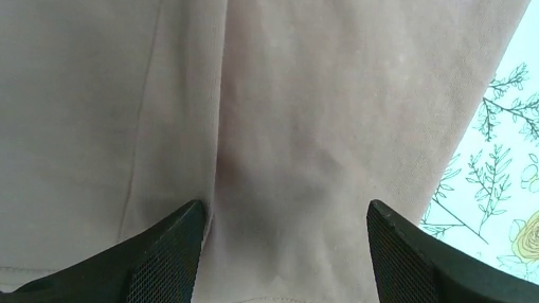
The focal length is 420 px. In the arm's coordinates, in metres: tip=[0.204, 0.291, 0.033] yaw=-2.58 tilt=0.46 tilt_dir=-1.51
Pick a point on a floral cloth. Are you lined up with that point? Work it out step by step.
Floral cloth: pixel (528, 199)
Spot straight below the gripper: (275, 186)
Gap right in the image ≈ 0.131 m
Gap up in the image ≈ -0.030 m
Image right, in the arm's axes = (cos(yaw), sin(yaw)) = (cos(-2.58), sin(-2.58)) = (-0.846, -0.533)
Image up, in the arm's axes = (-sin(yaw), cos(yaw)) = (0.533, -0.846)
Move = gap right * image right + gap up * image up = 0.131 * (-0.846, -0.533) + (-0.030) * (0.533, -0.846) = (-0.127, -0.044) m
New position = tip + move = (0.204, 0.291) + (-0.127, -0.044) = (0.077, 0.247) m
Distance to move = sqrt((-0.127)^2 + (-0.044)^2) = 0.134 m
Lined up (within 0.02 m)? 0.134 >= 0.02, so no
